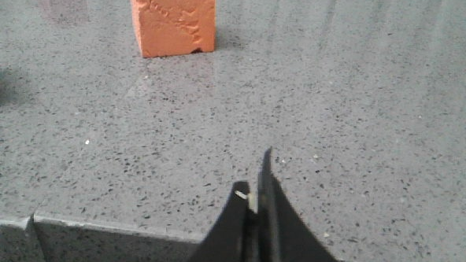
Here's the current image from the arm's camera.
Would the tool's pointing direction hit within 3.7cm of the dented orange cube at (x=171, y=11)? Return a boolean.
false
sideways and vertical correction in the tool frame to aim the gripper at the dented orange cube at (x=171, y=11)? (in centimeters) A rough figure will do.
7cm to the left, then 3cm up.
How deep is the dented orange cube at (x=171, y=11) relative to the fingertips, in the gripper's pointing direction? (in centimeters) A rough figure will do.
Roughly 22cm.
